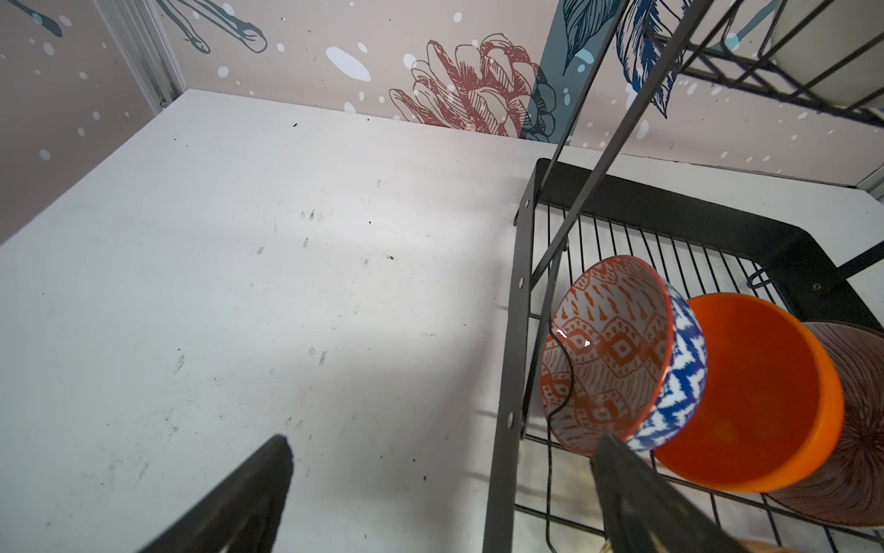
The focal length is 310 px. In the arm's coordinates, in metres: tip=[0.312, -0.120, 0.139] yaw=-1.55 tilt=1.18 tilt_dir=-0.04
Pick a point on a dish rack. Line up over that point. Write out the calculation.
Dish rack: pixel (716, 248)
Where the gripper would land: (406, 503)
Offset right in the image ≈ 0.358 m
Offset up in the image ≈ 0.234 m
Image right, in the arm's axes = (cos(yaw), sin(yaw)) = (cos(-1.55), sin(-1.55)) = (0.021, -1.000)
Image up, in the arm's axes = (-sin(yaw), cos(yaw)) = (1.000, 0.021)
Move = offset right × image right + offset up × image up = 0.358 × (0.021, -1.000) + 0.234 × (1.000, 0.021) = (0.242, -0.353) m
Target = tip + move = (0.312, -0.120) + (0.242, -0.353) = (0.554, -0.473) m
Length of the move = √(0.242² + (-0.353)²) = 0.428 m
Lined up before the move (within 0.02 m)? 0.428 ≥ 0.02, so no
